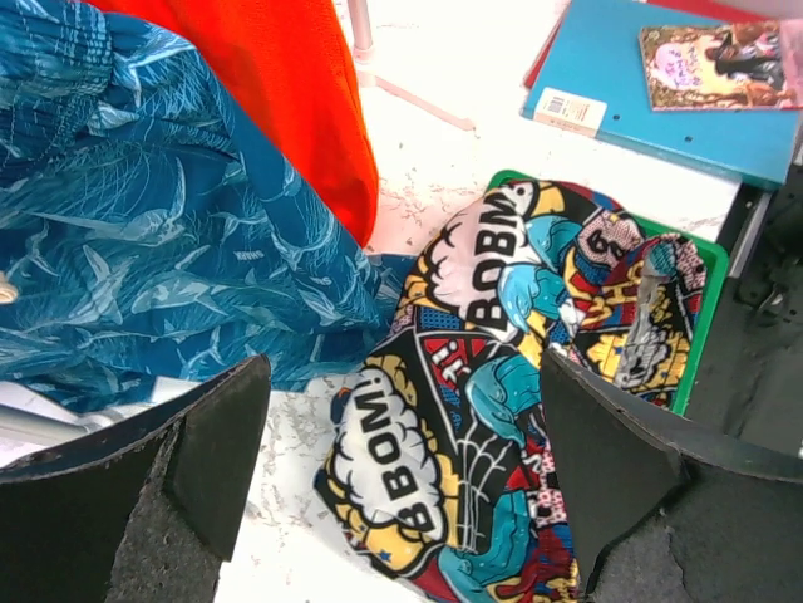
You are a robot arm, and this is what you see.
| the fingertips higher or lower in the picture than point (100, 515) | Higher. |
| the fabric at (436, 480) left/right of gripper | Right. |
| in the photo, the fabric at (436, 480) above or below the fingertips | Below. |
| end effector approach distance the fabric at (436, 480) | 2.0in. |
